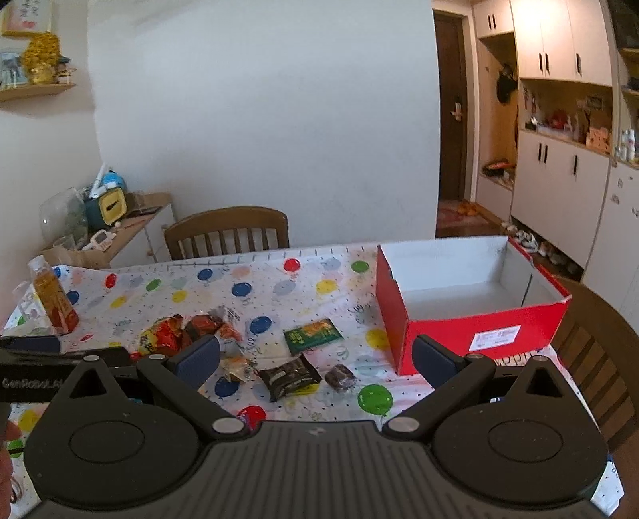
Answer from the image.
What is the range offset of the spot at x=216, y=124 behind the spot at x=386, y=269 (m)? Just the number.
0.67
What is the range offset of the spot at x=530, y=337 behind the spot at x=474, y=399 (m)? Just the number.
0.29
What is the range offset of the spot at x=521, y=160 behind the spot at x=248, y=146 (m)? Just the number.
0.74
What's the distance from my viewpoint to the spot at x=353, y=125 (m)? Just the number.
1.18
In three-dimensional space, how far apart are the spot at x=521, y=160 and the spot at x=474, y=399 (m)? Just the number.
2.65
